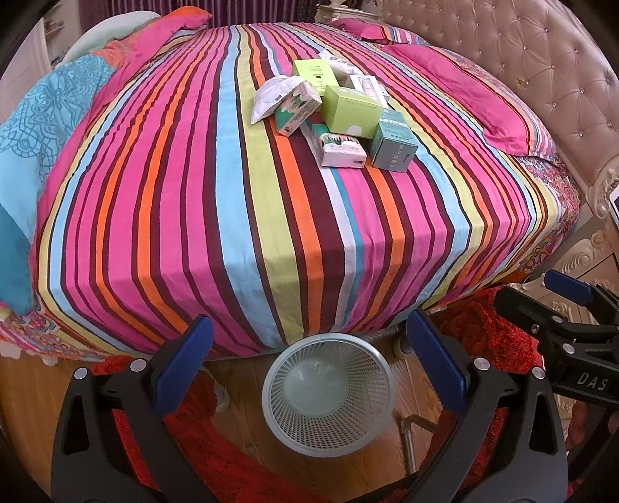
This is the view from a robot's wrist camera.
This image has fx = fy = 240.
measured depth of the surface at (302,75) (m) = 0.28
measured depth of the surface at (508,261) (m) = 0.40
measured depth of the surface at (243,303) (m) = 0.24
measured depth of the surface at (301,438) (m) = 0.36
measured depth of the surface at (156,101) (m) = 0.33
measured depth of the surface at (492,161) (m) = 0.34
estimated depth of the surface at (312,316) (m) = 0.32
true distance the surface at (243,303) to the surface at (312,316) (m) = 0.11
